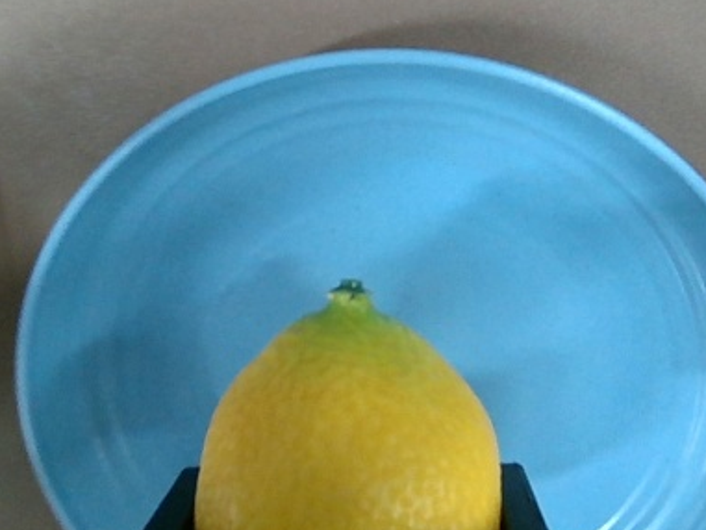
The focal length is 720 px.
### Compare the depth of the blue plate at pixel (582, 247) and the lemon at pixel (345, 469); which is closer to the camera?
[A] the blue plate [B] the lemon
[B] the lemon

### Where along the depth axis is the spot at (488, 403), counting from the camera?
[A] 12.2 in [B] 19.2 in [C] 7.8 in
[C] 7.8 in

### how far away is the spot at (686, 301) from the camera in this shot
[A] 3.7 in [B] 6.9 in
[B] 6.9 in

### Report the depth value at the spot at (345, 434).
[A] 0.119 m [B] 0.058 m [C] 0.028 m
[A] 0.119 m

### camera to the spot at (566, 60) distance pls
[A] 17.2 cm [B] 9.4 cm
[A] 17.2 cm

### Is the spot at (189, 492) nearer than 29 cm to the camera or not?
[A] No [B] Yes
[B] Yes

